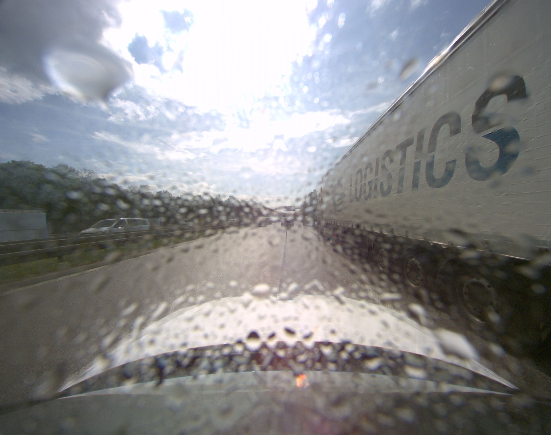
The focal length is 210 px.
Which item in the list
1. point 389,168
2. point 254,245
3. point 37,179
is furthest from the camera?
point 37,179

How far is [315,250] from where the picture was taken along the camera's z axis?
9570 millimetres

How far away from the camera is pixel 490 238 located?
236cm

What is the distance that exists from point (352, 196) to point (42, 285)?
28.9 feet

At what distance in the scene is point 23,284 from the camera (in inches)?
213

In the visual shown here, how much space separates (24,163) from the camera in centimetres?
3126

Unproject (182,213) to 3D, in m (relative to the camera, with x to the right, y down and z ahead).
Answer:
(-34.59, -1.05, 74.01)

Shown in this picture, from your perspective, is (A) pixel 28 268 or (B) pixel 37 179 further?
(B) pixel 37 179

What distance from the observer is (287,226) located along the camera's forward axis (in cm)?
2647

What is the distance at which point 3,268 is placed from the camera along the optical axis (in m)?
5.50

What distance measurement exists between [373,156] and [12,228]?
2408 centimetres

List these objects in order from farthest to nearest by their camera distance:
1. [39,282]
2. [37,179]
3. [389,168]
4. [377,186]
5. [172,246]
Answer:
[37,179]
[172,246]
[39,282]
[377,186]
[389,168]

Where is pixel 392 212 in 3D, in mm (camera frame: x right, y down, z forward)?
(2456, -70, 4463)

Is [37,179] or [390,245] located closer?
[390,245]

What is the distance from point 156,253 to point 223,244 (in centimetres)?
366

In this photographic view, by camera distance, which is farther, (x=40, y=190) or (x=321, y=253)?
(x=40, y=190)

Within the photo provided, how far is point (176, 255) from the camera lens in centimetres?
874

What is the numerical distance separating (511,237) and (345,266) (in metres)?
4.40

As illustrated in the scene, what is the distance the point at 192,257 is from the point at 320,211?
8672mm

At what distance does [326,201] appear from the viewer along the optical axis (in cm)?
1184

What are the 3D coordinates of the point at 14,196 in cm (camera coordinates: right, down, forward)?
(-3908, -295, 3047)

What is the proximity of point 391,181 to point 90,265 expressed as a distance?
31.4ft

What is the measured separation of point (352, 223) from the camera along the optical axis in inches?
284
